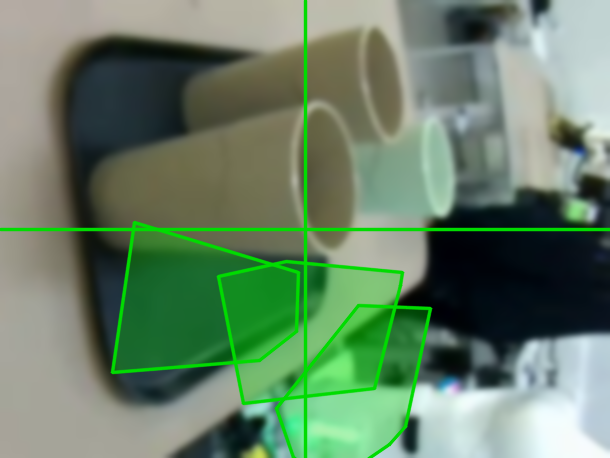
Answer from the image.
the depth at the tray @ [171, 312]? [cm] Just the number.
51.2
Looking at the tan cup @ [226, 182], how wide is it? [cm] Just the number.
7.5
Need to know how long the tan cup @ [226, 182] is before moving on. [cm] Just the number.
17.1
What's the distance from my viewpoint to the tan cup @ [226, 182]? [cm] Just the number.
36.8
